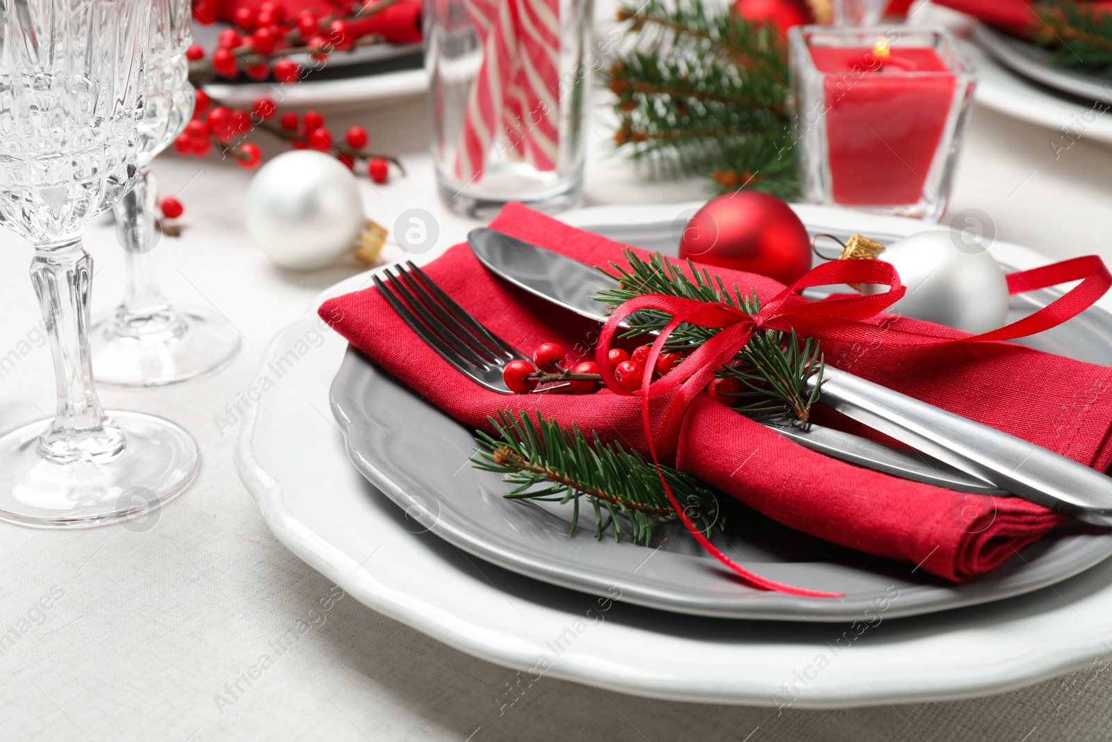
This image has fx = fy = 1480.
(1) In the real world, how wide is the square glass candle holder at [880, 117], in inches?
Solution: 3.3
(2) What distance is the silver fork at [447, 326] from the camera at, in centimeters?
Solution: 52.9
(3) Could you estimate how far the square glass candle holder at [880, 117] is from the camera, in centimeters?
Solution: 66.6
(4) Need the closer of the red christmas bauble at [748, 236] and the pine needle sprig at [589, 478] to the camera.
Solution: pine needle sprig
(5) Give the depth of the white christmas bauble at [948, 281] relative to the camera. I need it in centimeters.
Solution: 53.6
